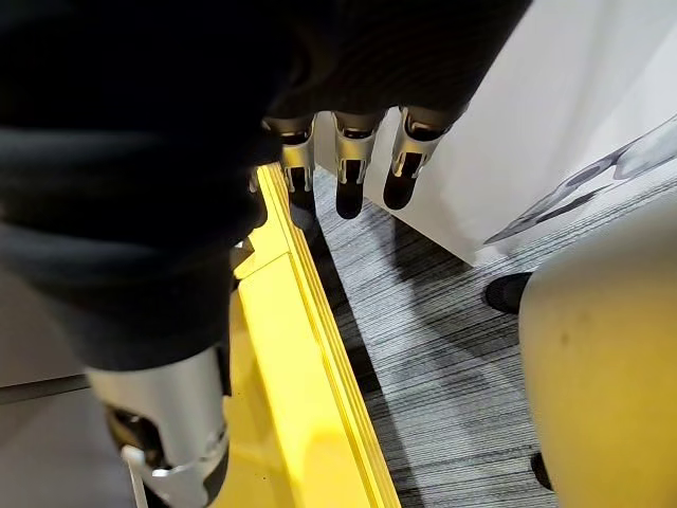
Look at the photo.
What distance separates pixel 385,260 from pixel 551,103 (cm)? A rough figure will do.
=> 47
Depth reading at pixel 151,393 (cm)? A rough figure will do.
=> 6
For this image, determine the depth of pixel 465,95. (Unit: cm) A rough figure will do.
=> 7
